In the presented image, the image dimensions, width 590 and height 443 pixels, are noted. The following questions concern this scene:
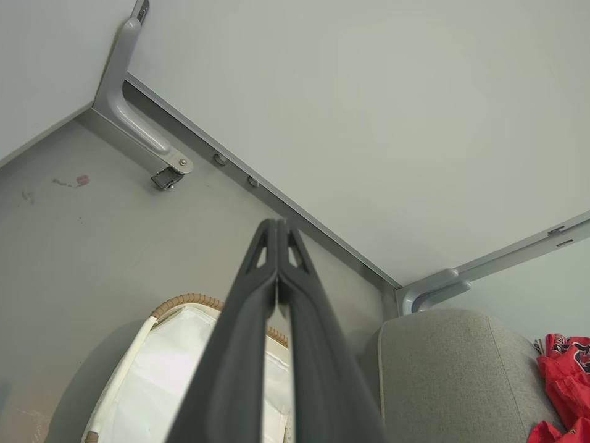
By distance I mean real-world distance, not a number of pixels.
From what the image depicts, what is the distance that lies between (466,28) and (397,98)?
14.4cm

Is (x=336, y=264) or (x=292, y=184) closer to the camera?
(x=292, y=184)

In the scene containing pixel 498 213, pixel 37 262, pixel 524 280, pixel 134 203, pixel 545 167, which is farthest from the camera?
pixel 524 280

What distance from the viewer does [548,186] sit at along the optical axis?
658mm

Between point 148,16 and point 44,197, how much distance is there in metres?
0.37

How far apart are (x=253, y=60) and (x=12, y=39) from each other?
38.5 cm

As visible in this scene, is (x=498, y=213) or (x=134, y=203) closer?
(x=134, y=203)

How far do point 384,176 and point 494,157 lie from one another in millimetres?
213

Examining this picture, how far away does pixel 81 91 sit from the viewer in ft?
1.41

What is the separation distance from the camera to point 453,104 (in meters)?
0.56

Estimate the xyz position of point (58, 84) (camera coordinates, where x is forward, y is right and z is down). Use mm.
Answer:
(360, -315, -183)

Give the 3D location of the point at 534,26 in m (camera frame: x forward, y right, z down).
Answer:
(0.461, 0.370, -0.301)

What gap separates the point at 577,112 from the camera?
54.4cm

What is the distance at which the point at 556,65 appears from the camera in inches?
19.46

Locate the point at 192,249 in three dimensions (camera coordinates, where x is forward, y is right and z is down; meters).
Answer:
(0.594, -0.206, 0.057)

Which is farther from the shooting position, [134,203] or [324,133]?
[324,133]

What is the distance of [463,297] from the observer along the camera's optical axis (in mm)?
942

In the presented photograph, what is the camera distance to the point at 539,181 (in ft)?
2.14

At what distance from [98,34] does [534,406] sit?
826 mm

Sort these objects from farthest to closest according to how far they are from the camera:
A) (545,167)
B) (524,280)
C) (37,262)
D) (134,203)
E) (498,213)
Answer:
(524,280) > (498,213) > (545,167) > (134,203) > (37,262)

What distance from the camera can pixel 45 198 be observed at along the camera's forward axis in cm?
44.8

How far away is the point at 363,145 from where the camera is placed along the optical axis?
0.64m

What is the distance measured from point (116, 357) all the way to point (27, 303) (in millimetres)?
143
